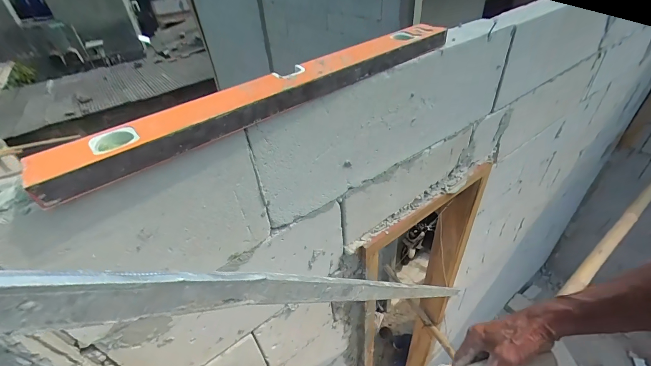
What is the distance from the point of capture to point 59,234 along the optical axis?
301mm

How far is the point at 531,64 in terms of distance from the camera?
793 mm

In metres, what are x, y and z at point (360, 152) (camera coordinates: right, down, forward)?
(0.059, -0.052, 0.529)

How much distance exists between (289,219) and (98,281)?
34.1 centimetres

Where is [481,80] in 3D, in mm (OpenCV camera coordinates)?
(343, -226, 688)

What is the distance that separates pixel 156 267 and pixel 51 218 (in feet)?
0.409

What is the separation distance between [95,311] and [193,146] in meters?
0.190

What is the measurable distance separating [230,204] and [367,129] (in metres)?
0.247

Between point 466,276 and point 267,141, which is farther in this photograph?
point 466,276

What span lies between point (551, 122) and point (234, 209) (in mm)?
1184

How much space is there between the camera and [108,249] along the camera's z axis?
33.8 cm

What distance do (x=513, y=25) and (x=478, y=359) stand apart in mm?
640

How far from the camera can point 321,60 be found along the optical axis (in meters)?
0.451

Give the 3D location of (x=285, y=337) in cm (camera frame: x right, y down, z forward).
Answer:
(-8.8, 33.9, 68.8)

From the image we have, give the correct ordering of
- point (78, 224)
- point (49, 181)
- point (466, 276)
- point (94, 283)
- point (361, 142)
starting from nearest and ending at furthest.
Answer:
point (94, 283)
point (49, 181)
point (78, 224)
point (361, 142)
point (466, 276)

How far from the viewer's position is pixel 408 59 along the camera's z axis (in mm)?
503

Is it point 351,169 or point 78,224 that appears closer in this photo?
point 78,224

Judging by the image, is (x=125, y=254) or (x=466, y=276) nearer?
(x=125, y=254)

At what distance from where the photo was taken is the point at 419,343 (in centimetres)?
179.5

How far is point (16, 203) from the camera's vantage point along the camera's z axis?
0.920 ft

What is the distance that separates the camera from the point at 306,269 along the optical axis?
0.598m

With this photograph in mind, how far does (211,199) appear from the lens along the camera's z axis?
0.388m

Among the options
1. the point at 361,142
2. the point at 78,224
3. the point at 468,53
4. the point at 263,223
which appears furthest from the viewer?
the point at 468,53
